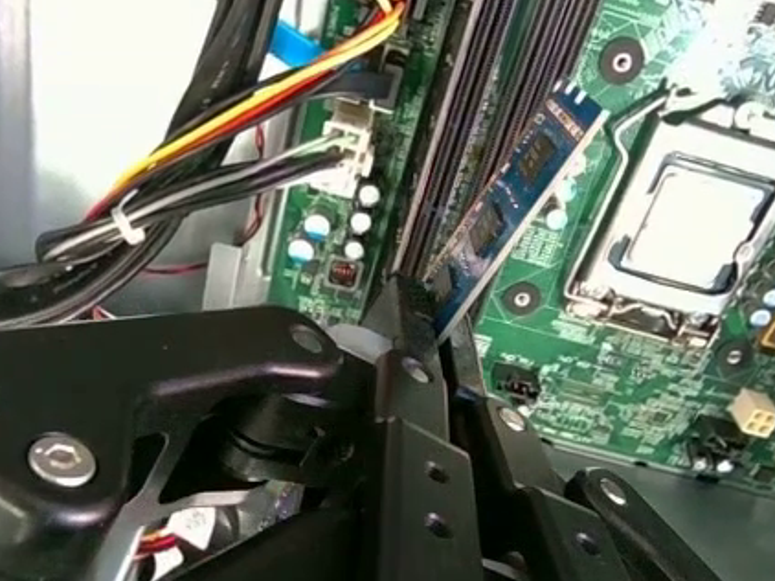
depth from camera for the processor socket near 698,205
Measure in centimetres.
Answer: 21.0 centimetres
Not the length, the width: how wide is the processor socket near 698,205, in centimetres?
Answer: 4.9 centimetres
